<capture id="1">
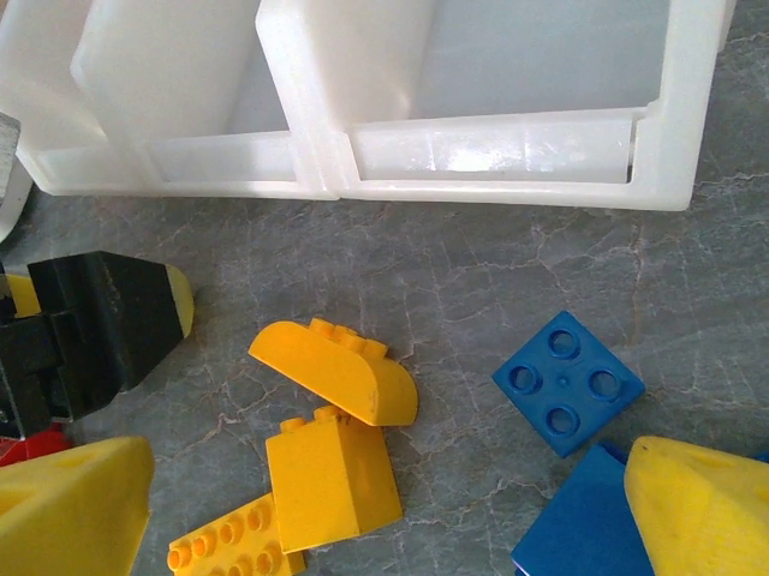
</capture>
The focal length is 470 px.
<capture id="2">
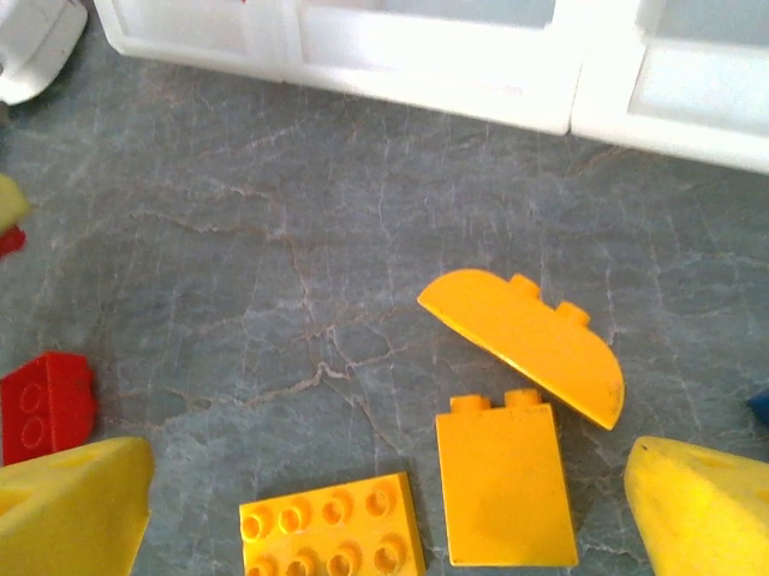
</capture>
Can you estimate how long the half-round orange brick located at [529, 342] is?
approximately 57 mm
